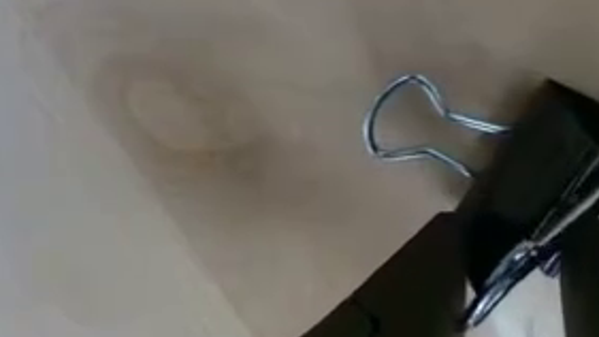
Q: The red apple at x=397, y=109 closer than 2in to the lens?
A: I'd need a view that shows the red apple, and this one doesn't.
